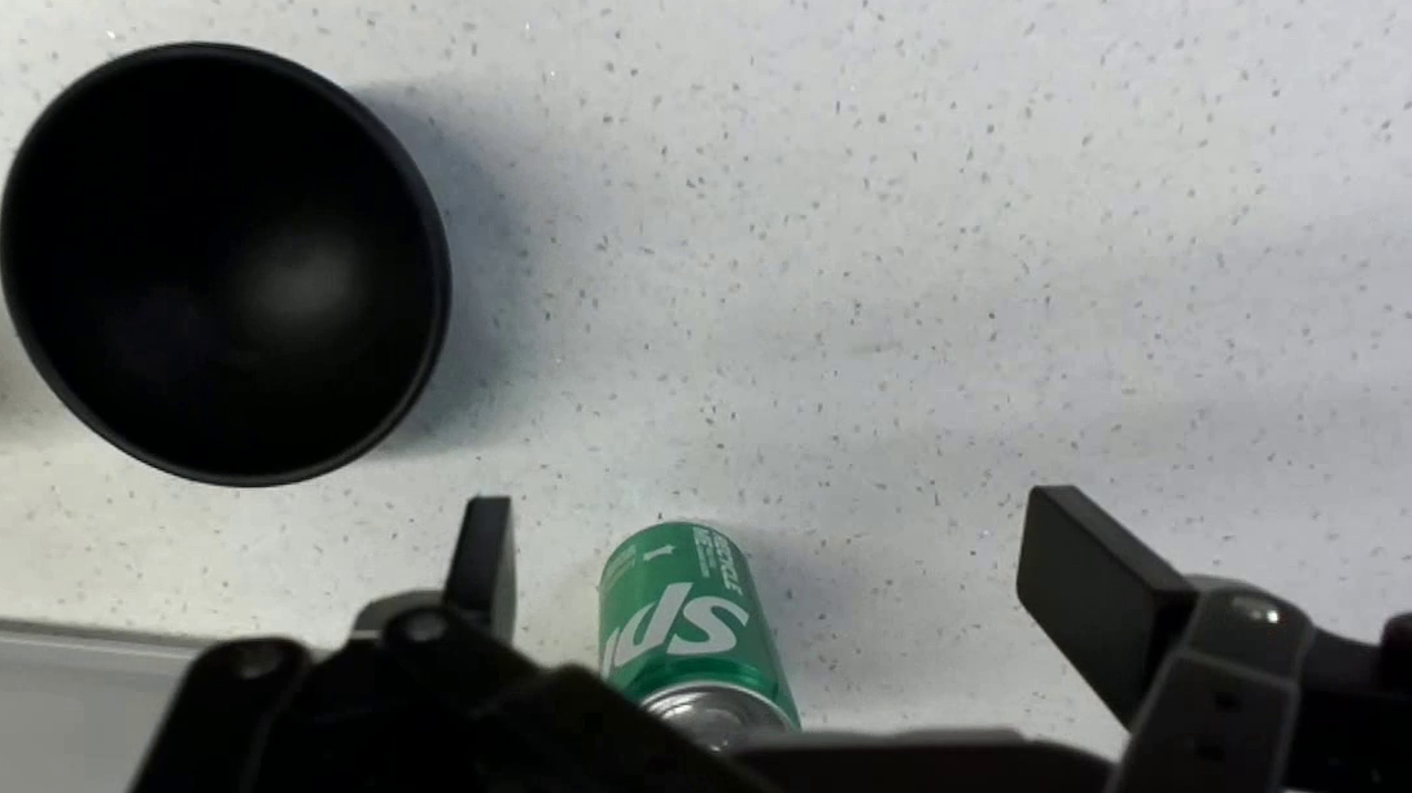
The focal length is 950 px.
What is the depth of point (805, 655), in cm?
36.3
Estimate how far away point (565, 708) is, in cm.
9.4
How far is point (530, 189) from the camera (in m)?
0.310
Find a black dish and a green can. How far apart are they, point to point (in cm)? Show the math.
Black dish: pixel (227, 255), depth: about 29.6 cm
Green can: pixel (689, 655), depth: about 26.3 cm
Difference in the image plane: about 18.2 cm
Depth difference = 29.6 - 26.3 = 3.3 cm
Total distance = sqrt(difference in the image plane^2 + depth difference^2) = sqrt(18.2^2 + 3.3^2) = 18.5 cm
